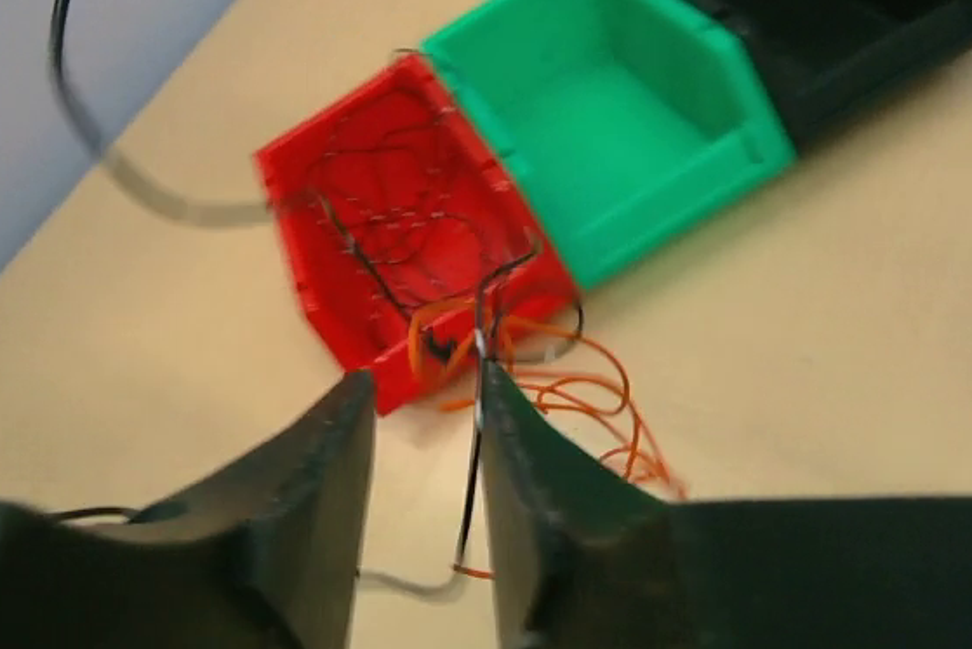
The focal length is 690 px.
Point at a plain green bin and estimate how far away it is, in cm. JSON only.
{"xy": [630, 119], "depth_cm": 41.5}
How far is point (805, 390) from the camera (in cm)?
29.7
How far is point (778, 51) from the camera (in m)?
0.395
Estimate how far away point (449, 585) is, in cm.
31.6
